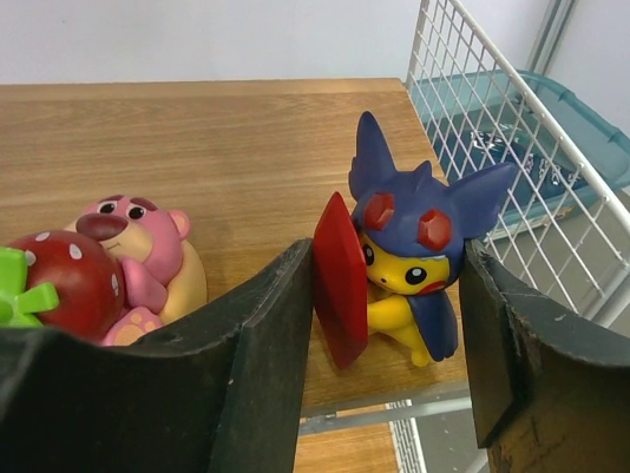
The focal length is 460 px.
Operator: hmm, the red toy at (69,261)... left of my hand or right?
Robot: Left.
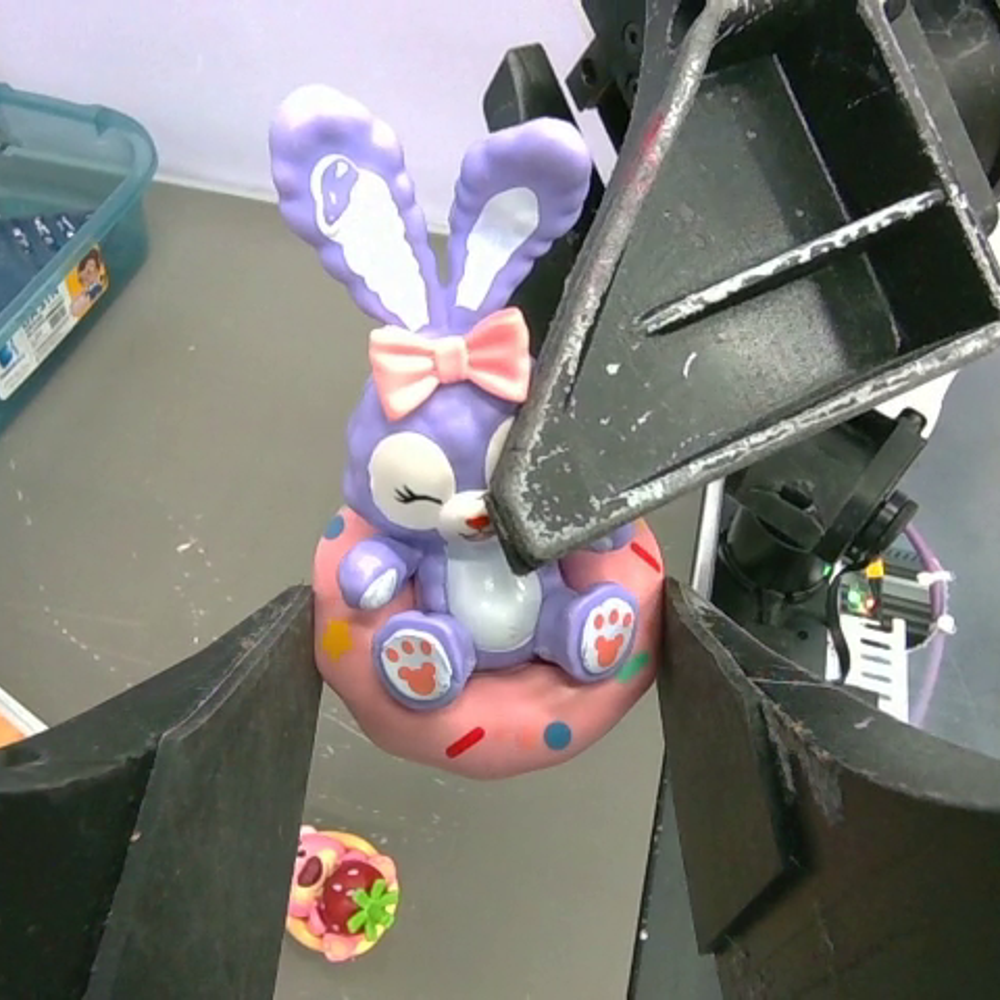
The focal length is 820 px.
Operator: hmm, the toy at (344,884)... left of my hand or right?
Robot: Left.
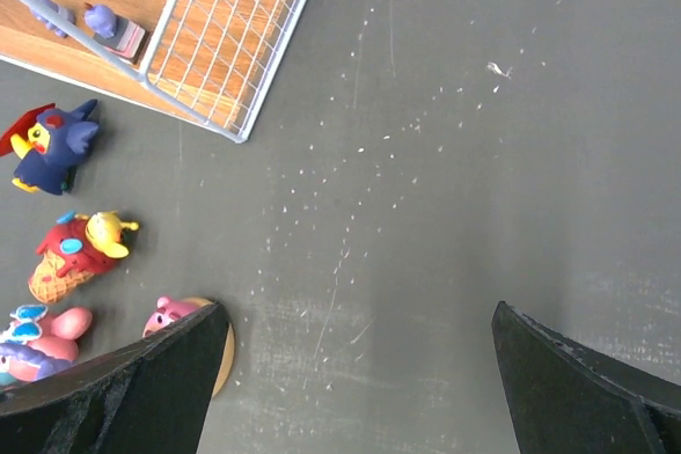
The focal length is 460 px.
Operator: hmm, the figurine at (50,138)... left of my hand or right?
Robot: Left.
